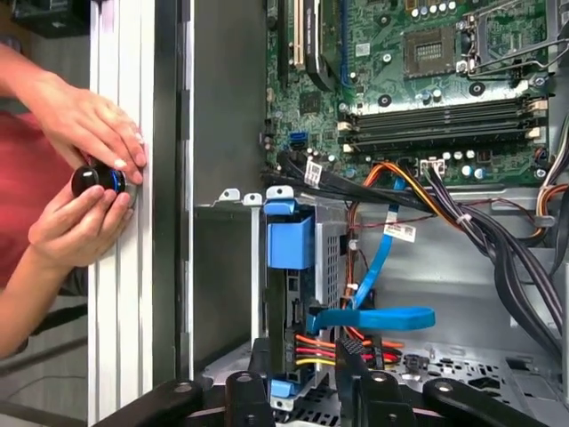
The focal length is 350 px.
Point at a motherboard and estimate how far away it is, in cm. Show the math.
Location: (415, 84)
Opposite edges: (267, 93), (548, 93)
Size in the image = 548 - 267 = 281 px
True size ≈ 24.2 cm
Depth = focal length * true size / size in the image = 350 * 24.2 / 281 = 30.1 cm
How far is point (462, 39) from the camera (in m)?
0.30
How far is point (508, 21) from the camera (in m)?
0.28
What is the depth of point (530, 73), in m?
0.28
